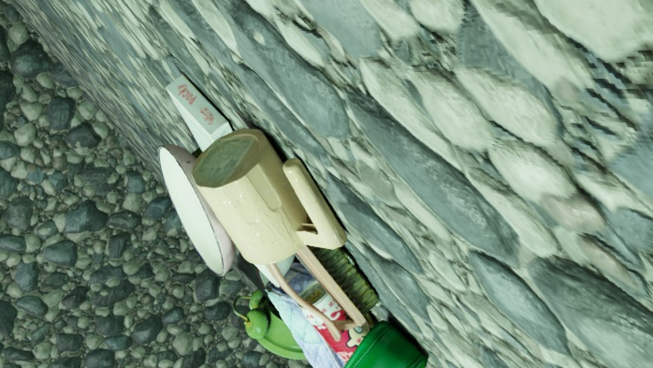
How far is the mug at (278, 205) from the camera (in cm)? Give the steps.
Edge pixels: (221, 136), (296, 254)
Physical size across the view ~ 12.9 cm
Size in pixels = sqrt((296 - 221)**2 + (254 - 136)**2) = 140 px
Focal length ~ 860 px
Distance = focal length * physical size / size in pixels = 860 * 12.9 / 140 = 79.2 cm
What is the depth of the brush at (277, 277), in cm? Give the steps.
Edge pixels: (272, 264), (375, 304)
Physical size across the view ~ 11.3 cm
Size in pixels = sqrt((375 - 272)**2 + (304 - 264)**2) = 110 px
Distance = focal length * physical size / size in pixels = 860 * 11.3 / 110 = 88.3 cm
